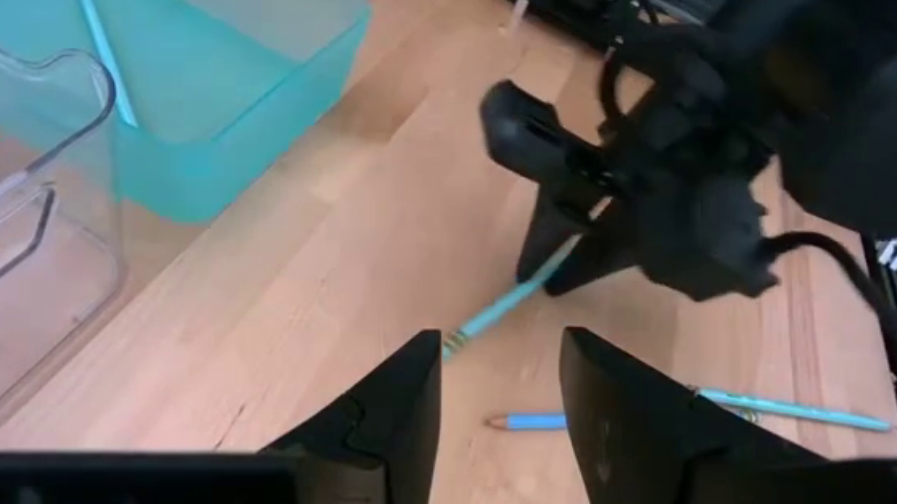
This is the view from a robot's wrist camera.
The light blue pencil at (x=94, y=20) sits 38.5 cm from the gripper's fingertips.
